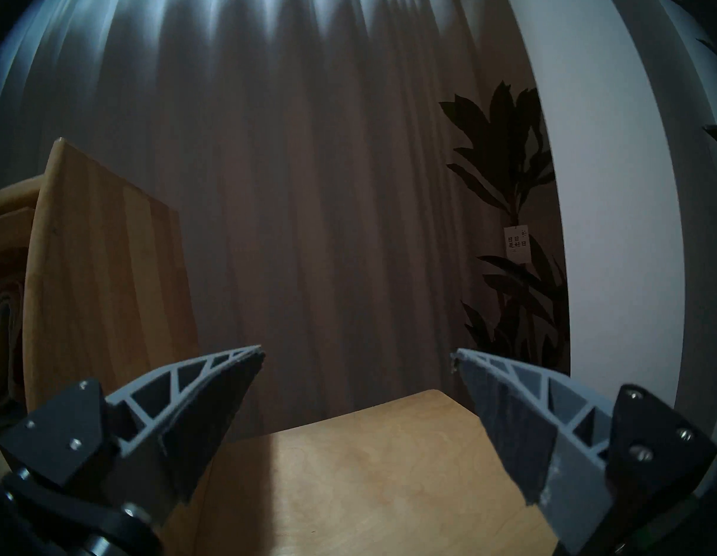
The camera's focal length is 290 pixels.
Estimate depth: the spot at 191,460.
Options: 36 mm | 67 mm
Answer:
67 mm
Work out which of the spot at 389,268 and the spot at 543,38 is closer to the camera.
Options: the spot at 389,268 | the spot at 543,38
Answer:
the spot at 543,38
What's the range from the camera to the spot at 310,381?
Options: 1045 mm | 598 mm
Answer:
1045 mm
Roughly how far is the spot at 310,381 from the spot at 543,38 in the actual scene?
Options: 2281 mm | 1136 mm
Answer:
1136 mm
